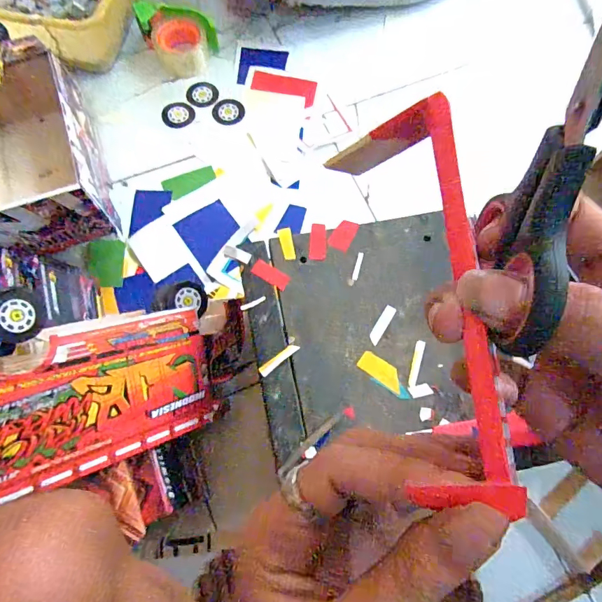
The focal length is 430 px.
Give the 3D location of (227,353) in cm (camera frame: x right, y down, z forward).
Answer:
(-9.0, 6.3, 51.7)

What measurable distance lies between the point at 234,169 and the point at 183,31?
261mm

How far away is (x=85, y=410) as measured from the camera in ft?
1.312

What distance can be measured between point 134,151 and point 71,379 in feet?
1.485

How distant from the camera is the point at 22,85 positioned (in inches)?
22.77

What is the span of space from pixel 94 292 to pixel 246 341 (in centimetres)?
24.0

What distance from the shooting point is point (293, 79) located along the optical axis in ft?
2.502

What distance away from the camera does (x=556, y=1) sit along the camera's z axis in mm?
803

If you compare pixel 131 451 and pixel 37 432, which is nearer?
pixel 37 432

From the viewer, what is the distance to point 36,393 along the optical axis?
37.4 cm

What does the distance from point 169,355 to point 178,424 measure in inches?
3.05

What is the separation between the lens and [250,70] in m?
0.765

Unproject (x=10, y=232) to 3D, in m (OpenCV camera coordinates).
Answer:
(-0.338, -0.080, 0.495)

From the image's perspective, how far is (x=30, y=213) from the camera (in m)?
0.498

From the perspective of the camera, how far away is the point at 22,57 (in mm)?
564

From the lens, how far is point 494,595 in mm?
538

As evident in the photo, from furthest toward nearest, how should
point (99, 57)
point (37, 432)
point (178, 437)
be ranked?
point (99, 57), point (178, 437), point (37, 432)

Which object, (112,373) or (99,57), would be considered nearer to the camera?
(112,373)

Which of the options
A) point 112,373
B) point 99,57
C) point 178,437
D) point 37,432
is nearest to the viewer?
point 37,432

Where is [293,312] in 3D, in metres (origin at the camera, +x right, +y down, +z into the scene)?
(-0.008, 0.012, 0.438)

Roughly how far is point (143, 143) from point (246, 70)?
0.756ft

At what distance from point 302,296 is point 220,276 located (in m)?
0.244
